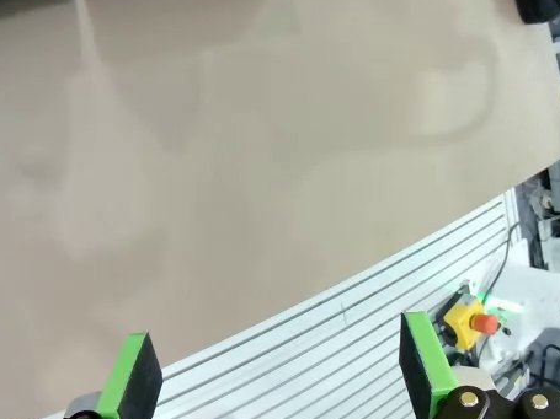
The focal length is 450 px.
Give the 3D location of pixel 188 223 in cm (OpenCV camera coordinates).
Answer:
(-8.4, 1.2, 40.5)

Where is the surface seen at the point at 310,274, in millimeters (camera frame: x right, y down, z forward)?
(33, 70, 477)

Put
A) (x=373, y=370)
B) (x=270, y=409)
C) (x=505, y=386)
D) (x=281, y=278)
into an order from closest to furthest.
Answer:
(x=281, y=278)
(x=270, y=409)
(x=373, y=370)
(x=505, y=386)

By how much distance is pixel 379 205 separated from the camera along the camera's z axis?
52.4 centimetres

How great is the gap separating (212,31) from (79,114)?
152mm

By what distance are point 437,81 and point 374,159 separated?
0.551 ft

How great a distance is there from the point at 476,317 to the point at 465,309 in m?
0.03

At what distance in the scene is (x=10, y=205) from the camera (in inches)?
12.68

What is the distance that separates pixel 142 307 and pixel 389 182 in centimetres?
32.1

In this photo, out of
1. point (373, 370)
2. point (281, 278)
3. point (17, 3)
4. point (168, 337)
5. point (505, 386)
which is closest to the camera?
point (17, 3)

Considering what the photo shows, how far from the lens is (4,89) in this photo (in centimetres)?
31.4

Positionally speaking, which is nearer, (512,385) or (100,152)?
(100,152)

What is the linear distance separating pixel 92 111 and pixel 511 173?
63.9 centimetres

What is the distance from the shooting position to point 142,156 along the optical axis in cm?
38.0

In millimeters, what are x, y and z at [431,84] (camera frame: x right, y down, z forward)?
(206, -170, 569)

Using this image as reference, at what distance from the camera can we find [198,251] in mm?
411

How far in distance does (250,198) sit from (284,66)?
0.470ft

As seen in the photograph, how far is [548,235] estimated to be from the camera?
8.118 feet

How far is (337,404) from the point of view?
2.245 feet

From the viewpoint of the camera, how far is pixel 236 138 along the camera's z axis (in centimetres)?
42.7

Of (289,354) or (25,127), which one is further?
(289,354)

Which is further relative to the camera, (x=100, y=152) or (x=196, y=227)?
(x=196, y=227)

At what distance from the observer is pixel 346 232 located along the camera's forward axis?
1.640 ft
